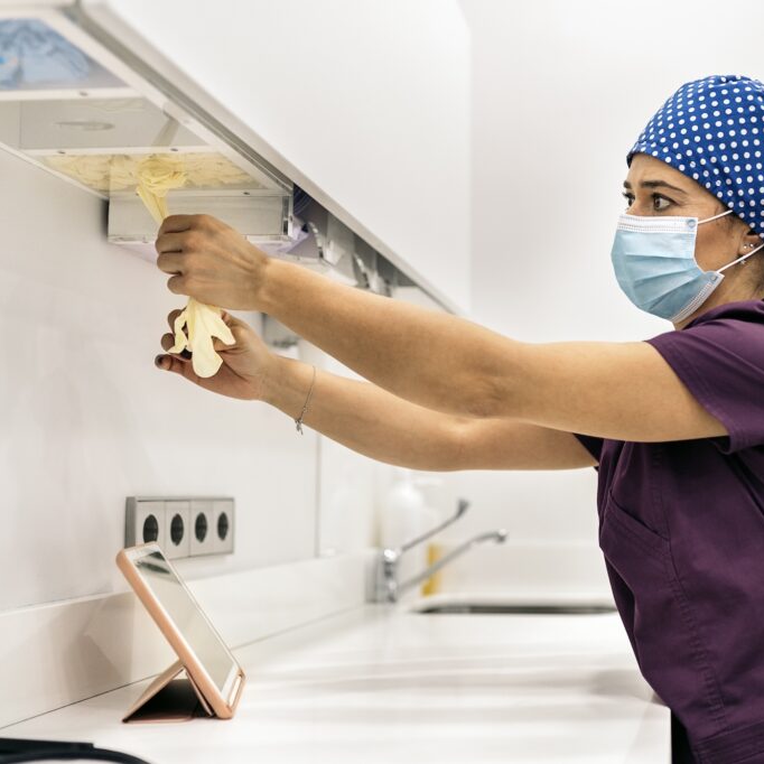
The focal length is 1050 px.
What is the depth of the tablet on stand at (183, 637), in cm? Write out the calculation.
Endpoints: (158, 545), (158, 717)
True size ≈ 17.8 cm
Size in pixels = 717 - 545 = 172 px
Distance = focal length × true size / size in pixels = 1050 × 17.8 / 172 = 108.7 cm
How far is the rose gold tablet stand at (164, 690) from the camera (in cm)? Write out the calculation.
Endpoints: (123, 716), (213, 715)
True size ≈ 9.2 cm
Size in pixels = √((213 - 123)² + (716 - 715)²) = 90 px
Distance = focal length × true size / size in pixels = 1050 × 9.2 / 90 = 107.3 cm
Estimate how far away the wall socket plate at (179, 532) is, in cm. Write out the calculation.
Endpoints: (124, 527), (235, 528)
True size ≈ 15.0 cm
Size in pixels = √((235 - 124)² + (528 - 527)²) = 111 px
Distance = focal length × true size / size in pixels = 1050 × 15.0 / 111 = 141.9 cm
